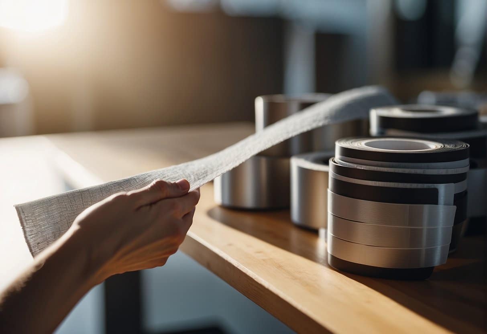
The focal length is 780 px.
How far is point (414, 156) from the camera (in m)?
0.726
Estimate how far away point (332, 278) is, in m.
0.754
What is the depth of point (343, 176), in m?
0.756
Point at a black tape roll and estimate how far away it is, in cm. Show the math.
Location: (394, 175)
Edge pixels: (330, 169), (464, 180)
Size in the image = sqrt((464 - 330)**2 + (180 - 169)**2) = 134 px
Physical size ~ 12.5 cm
Depth = focal length * physical size / size in the image = 780 * 12.5 / 134 = 72.8 cm
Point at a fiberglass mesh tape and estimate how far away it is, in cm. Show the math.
Location: (196, 171)
Edge pixels: (24, 229), (389, 95)
Size in the image = sqrt((389 - 24)**2 + (229 - 95)**2) = 389 px
Physical size ~ 45.6 cm
Depth = focal length * physical size / size in the image = 780 * 45.6 / 389 = 91.4 cm
